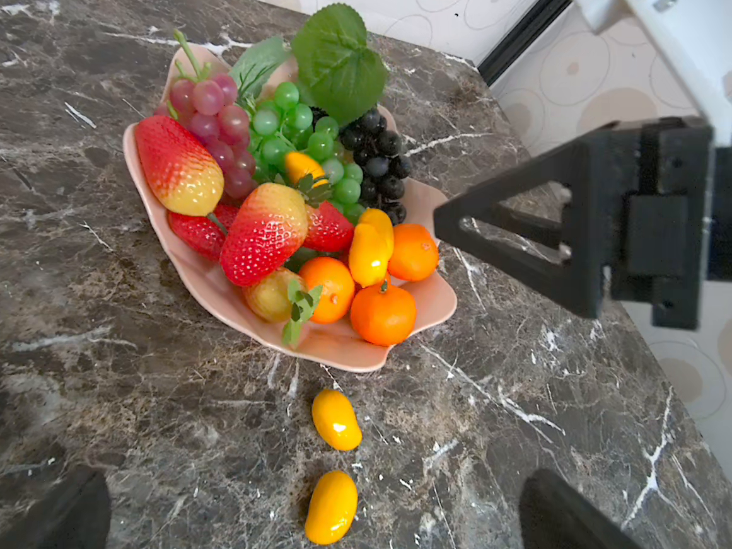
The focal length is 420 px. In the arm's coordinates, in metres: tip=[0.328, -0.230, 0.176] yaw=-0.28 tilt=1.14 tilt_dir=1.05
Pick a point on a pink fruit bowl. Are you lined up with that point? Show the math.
Pink fruit bowl: pixel (329, 348)
Where the gripper would land if it went straight down: (155, 541)
Gap right in the image ≈ 0.074 m
Gap up in the image ≈ 0.091 m
Image right, in the arm's axes = (cos(yaw), sin(yaw)) = (cos(-0.28), sin(-0.28)) = (0.961, -0.276)
Image up, in the arm's axes = (-sin(yaw), cos(yaw)) = (0.276, 0.961)
Move = gap right × image right + gap up × image up = 0.074 × (0.961, -0.276) + 0.091 × (0.276, 0.961) = (0.096, 0.067) m
Target = tip + move = (0.328, -0.230) + (0.096, 0.067) = (0.424, -0.163) m
Length of the move = √(0.096² + 0.067²) = 0.117 m
Lined up (within 0.02 m)? 0.117 ≥ 0.02, so no
